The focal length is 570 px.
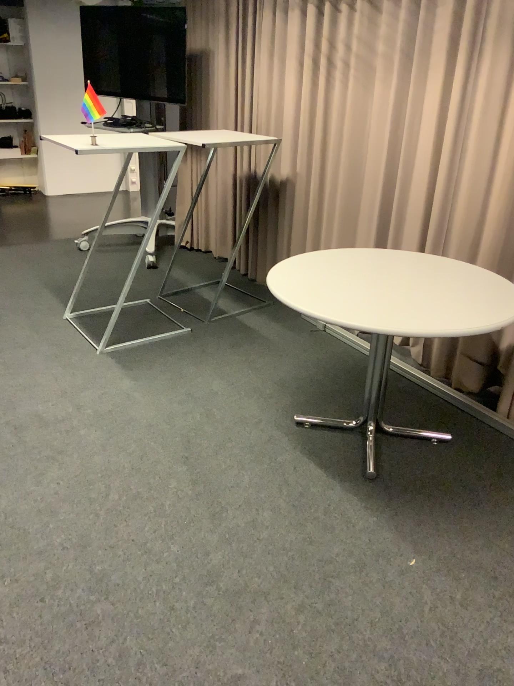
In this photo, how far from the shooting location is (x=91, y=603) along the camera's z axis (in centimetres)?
170

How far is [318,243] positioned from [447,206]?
1027mm

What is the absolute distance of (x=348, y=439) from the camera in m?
2.54

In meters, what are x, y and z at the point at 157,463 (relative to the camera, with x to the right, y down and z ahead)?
(-0.40, 0.52, 2.32)

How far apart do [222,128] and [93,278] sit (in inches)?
60.1

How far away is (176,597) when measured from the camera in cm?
173

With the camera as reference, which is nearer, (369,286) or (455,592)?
(455,592)

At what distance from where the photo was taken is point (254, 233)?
429cm

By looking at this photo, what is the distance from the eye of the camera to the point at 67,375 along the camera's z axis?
2.96 m

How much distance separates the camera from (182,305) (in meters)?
3.89

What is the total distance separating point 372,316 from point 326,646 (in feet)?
3.34

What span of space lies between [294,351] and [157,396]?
91cm

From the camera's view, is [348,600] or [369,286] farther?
[369,286]

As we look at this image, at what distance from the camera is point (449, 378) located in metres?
2.95

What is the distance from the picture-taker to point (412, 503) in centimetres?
214

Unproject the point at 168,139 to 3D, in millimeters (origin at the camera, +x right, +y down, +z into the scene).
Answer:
(-505, -1133, 3285)

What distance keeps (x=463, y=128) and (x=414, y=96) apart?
33cm

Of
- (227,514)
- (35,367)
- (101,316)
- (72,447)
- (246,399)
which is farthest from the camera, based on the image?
(101,316)

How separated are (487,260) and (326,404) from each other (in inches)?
40.4

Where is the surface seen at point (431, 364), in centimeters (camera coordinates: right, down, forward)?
(95, 16, 307)

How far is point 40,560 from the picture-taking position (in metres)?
1.84

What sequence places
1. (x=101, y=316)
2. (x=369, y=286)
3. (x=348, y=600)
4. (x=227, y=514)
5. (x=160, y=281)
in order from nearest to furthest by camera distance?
1. (x=348, y=600)
2. (x=227, y=514)
3. (x=369, y=286)
4. (x=101, y=316)
5. (x=160, y=281)

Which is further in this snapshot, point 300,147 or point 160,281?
point 160,281
